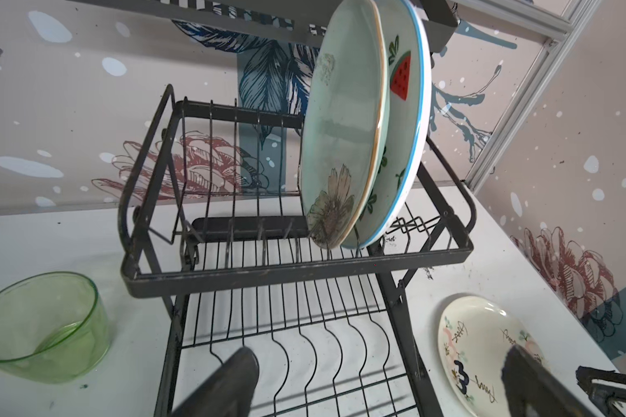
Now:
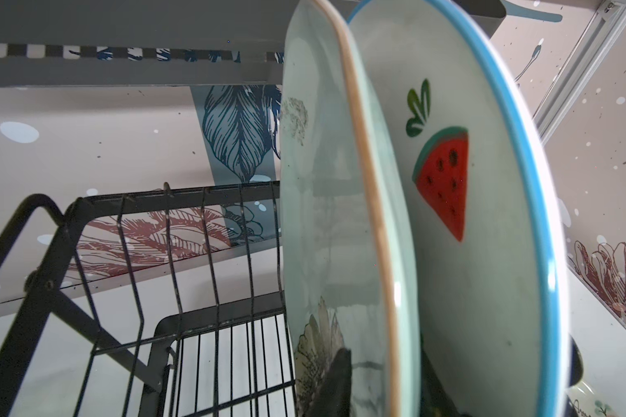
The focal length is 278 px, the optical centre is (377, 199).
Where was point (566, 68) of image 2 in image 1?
[522, 87]
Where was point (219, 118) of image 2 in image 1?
[253, 82]
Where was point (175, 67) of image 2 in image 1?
[251, 25]
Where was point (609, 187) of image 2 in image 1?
[550, 182]
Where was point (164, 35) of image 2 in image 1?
[258, 4]
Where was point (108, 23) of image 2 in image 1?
out of view
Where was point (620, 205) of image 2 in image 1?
[557, 196]
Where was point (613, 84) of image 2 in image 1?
[555, 102]
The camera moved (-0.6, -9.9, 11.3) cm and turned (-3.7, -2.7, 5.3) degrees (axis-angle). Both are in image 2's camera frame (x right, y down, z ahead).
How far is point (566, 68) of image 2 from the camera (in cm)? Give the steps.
Match in image 1: (522, 87)
Lens distortion: small, but non-square pixels can throw off triangulation
Estimated depth ≈ 54.8 cm
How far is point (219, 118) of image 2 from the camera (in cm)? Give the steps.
Match in image 1: (253, 82)
Lens distortion: small, but non-square pixels can throw off triangulation
Estimated depth ≈ 34.9 cm
